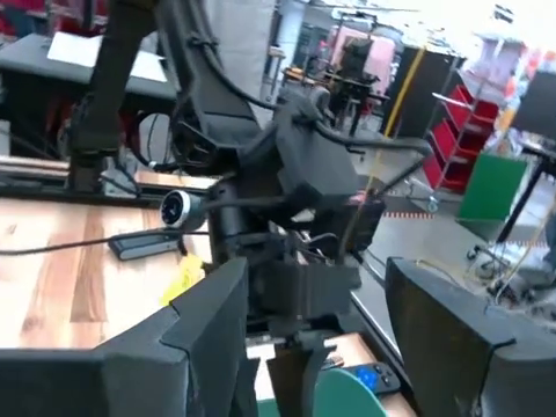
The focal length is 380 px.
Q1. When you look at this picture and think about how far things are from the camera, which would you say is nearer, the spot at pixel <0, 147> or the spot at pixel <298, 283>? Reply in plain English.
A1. The spot at pixel <298, 283> is the nearer one.

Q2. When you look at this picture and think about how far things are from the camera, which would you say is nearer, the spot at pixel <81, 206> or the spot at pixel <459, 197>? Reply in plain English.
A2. The spot at pixel <81, 206> is the nearer one.

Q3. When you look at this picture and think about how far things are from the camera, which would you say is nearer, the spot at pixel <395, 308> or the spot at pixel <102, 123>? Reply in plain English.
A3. The spot at pixel <395, 308> is the nearer one.

